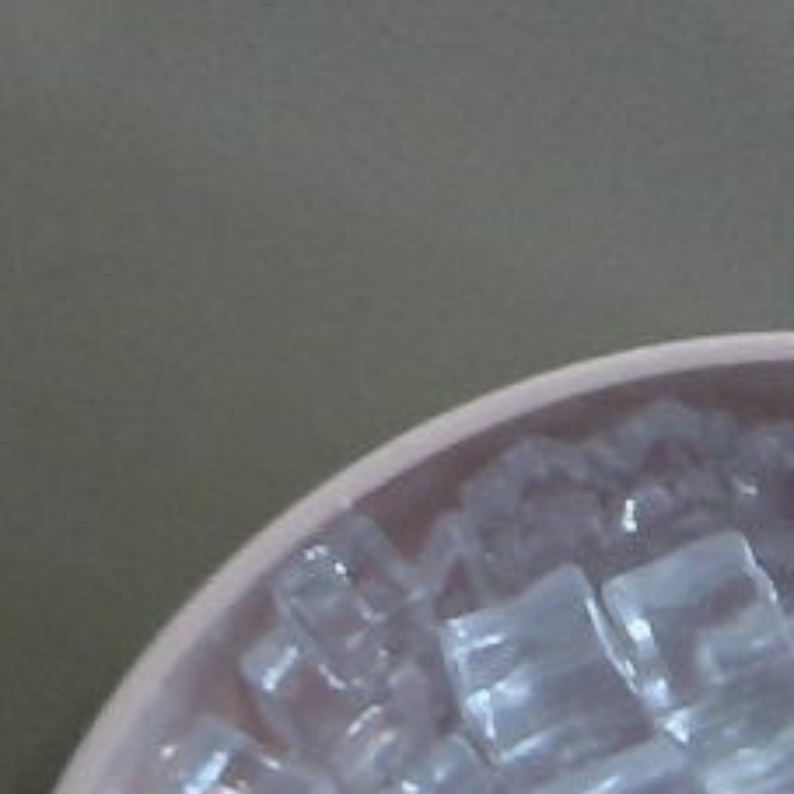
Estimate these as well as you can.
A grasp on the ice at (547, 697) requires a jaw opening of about 0.02 m.
